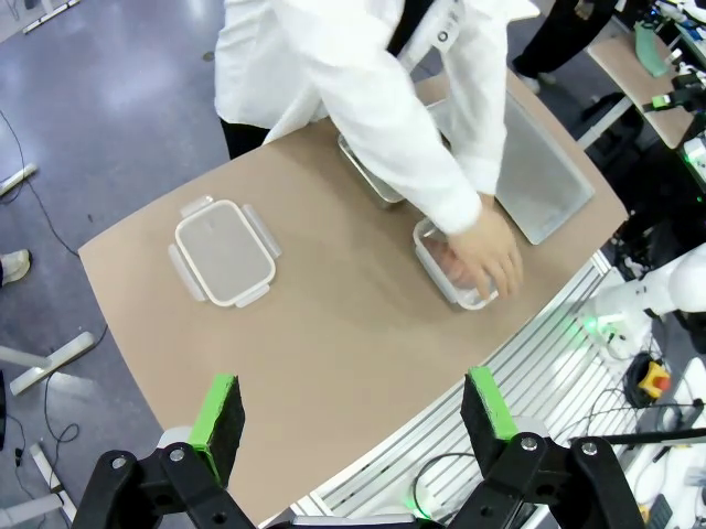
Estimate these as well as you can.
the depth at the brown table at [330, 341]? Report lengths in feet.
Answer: 2.2 feet
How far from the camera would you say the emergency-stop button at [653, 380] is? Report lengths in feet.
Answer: 2.8 feet
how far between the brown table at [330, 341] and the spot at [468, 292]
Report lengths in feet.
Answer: 0.9 feet
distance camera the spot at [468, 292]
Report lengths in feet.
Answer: 2.5 feet
